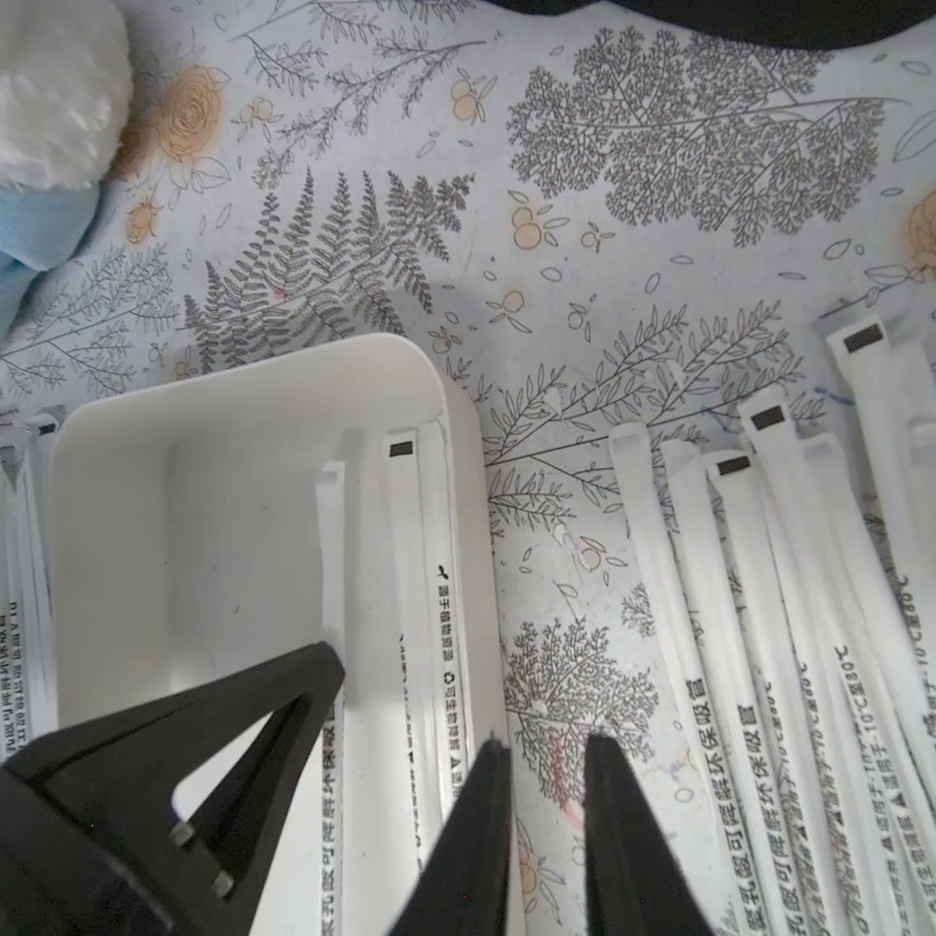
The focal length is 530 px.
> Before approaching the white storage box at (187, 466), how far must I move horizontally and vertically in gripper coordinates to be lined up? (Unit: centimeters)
It's 17.1 cm left and 2.2 cm down.
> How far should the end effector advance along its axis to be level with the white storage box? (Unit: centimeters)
Approx. 15.8 cm.
